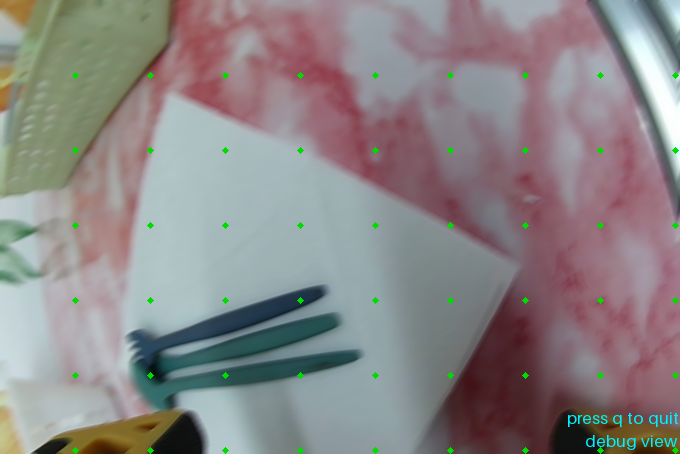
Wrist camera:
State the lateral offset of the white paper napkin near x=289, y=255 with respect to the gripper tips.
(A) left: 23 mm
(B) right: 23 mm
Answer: A
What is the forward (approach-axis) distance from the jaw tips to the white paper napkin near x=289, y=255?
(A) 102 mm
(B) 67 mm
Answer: B
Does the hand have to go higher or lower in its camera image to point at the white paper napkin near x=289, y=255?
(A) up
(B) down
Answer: A
